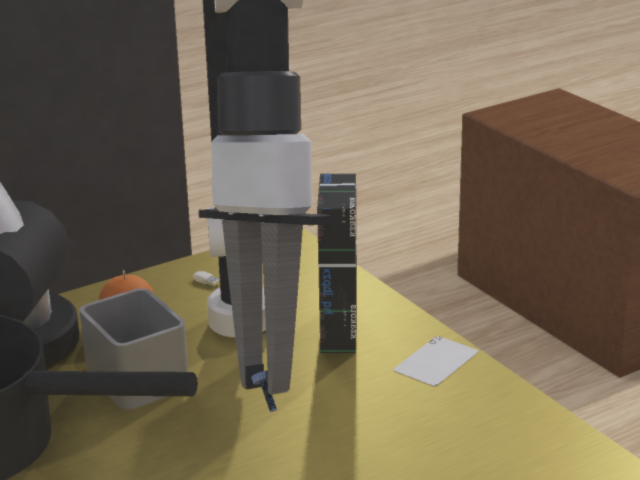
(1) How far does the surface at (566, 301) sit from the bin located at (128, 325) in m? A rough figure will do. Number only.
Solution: 1.5
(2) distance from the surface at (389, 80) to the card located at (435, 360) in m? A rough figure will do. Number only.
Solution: 2.9
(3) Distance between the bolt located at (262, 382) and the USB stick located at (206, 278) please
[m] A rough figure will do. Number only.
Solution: 0.6
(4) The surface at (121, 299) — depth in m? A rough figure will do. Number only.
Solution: 1.4
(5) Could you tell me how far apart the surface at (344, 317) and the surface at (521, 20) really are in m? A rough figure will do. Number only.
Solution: 3.6
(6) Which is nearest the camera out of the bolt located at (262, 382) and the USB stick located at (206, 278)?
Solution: bolt
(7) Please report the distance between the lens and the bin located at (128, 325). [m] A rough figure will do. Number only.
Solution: 1.4
